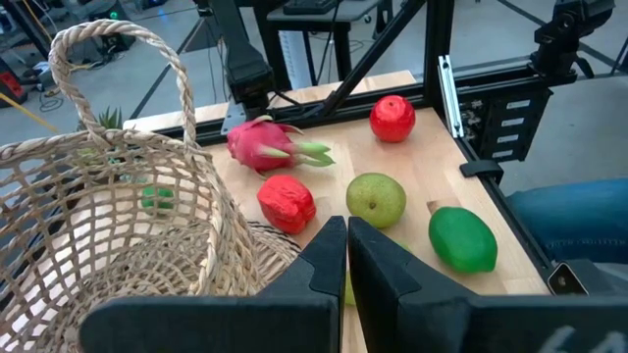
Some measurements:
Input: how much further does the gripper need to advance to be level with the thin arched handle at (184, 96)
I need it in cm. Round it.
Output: I'd say 19 cm.
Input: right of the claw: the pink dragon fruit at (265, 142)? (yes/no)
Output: no
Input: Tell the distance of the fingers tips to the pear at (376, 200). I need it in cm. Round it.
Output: It measures 32 cm.
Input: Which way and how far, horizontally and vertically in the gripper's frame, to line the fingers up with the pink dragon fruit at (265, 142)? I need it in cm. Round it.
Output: To center the pink dragon fruit at (265, 142) on the tool axis, the gripper moves 10 cm to the left and 7 cm down.
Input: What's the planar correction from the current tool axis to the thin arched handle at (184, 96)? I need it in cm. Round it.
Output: Move the gripper 13 cm to the left and 3 cm up.
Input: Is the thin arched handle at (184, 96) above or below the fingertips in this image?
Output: The thin arched handle at (184, 96) appears above the fingertips in the image.
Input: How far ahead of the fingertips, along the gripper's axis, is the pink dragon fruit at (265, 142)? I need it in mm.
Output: 427 mm along the approach axis.
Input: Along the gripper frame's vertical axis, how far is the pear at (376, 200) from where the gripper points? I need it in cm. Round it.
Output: The up/down offset of the pear at (376, 200) from the tool axis, in the gripper frame, is 11 cm down.
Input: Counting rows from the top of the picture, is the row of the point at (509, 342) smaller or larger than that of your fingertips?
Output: The row number is larger for the point at (509, 342).
